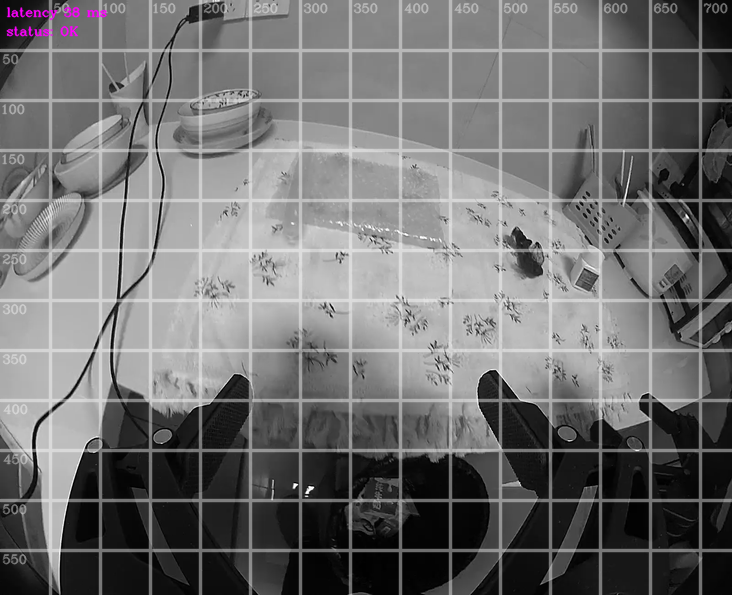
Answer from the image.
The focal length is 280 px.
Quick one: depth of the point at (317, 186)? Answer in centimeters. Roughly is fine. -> From the look of it, the point at (317, 186) is 36 centimetres from the camera.
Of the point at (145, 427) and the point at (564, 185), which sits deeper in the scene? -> Between the point at (145, 427) and the point at (564, 185), the greater distance from the camera belongs to the point at (564, 185).
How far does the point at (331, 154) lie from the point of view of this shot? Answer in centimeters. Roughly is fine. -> From the lens, the point at (331, 154) is about 41 centimetres away.
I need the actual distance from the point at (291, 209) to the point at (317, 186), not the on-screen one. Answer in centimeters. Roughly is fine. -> The actual distance between the point at (291, 209) and the point at (317, 186) is close to 6 centimetres.
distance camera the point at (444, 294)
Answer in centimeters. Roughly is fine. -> The point at (444, 294) lies at roughly 30 centimetres from the camera.
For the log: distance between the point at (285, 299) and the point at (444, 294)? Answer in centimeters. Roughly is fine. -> From the point at (285, 299) to the point at (444, 294) it is 17 centimetres.
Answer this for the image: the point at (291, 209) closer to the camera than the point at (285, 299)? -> no
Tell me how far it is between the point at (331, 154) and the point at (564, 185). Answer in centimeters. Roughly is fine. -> The Euclidean distance from the point at (331, 154) to the point at (564, 185) measures 56 centimetres.
